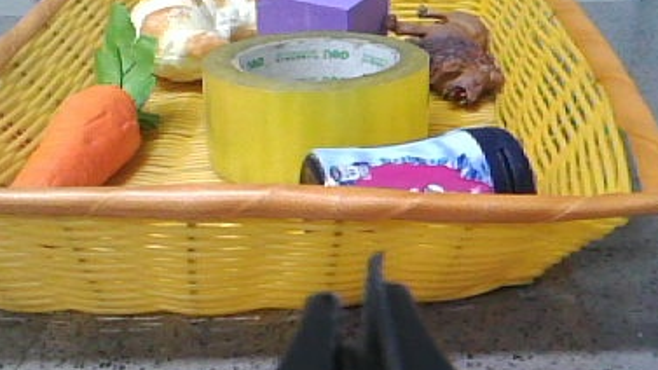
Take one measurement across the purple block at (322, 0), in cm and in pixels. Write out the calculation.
Actual size ≈ 7.8 cm
Edge pixels: (257, 0), (388, 0)
Size in pixels = 388 - 257 = 131 px
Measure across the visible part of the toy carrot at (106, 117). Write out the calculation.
Actual size ≈ 3.9 cm
Edge pixels: (68, 96), (140, 137)
Size in pixels = √((140 - 68)² + (137 - 96)²) = 83 px
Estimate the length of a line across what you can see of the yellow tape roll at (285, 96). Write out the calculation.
Actual size ≈ 10.2 cm
Edge pixels: (206, 107), (426, 107)
Size in pixels = 426 - 206 = 220 px
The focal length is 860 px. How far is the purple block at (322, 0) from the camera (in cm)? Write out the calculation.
Distance = focal length × actual size / size in pixels = 860 × 7.8 / 131 = 51.2 cm
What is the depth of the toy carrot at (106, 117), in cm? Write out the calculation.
Distance = focal length × actual size / size in pixels = 860 × 3.9 / 83 = 40.4 cm
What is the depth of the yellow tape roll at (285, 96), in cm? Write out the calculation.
Distance = focal length × actual size / size in pixels = 860 × 10.2 / 220 = 39.9 cm
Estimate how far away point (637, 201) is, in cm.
25.6
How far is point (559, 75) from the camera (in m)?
0.40
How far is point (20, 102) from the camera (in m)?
0.43
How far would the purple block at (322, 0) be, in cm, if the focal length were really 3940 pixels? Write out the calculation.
Distance = focal length × actual size / size in pixels = 3940 × 7.8 / 131 = 234.6 cm
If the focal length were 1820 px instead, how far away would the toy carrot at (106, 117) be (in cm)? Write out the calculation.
Distance = focal length × actual size / size in pixels = 1820 × 3.9 / 83 = 85.5 cm
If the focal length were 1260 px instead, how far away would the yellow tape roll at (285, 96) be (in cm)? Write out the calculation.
Distance = focal length × actual size / size in pixels = 1260 × 10.2 / 220 = 58.4 cm
